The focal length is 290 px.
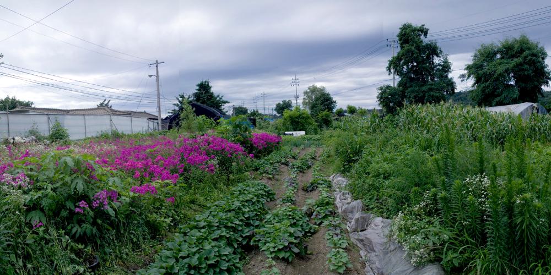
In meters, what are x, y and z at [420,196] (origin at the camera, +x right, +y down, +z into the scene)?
(1.99, 0.81, 4.06)

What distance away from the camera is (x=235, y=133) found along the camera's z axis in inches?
484

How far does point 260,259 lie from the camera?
4125mm

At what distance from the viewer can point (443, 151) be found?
3744 millimetres

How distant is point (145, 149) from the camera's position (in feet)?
24.7

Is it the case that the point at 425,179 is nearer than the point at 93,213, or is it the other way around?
the point at 93,213

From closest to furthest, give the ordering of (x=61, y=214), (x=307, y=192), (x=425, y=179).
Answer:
(x=61, y=214), (x=425, y=179), (x=307, y=192)

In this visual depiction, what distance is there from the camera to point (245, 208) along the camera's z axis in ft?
17.8

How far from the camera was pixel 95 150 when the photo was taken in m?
8.05

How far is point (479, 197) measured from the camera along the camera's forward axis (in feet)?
10.2

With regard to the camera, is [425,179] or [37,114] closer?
[425,179]

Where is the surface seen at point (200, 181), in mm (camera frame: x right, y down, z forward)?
(-1865, 1100, 7312)

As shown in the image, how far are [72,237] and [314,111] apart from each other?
44099 mm

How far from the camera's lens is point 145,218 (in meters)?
4.39

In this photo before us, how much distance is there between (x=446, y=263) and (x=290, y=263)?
76.9 inches

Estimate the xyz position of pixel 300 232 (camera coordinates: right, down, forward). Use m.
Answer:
(0.41, 1.54, 4.78)

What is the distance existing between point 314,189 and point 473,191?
5.12 m

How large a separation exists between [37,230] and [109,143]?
30.4ft

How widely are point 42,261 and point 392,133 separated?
356 inches

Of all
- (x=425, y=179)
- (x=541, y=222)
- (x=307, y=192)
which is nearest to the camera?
(x=541, y=222)

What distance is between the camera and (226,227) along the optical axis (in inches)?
180

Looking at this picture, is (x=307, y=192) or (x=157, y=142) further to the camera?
(x=157, y=142)

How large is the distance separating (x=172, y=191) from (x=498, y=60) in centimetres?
2839
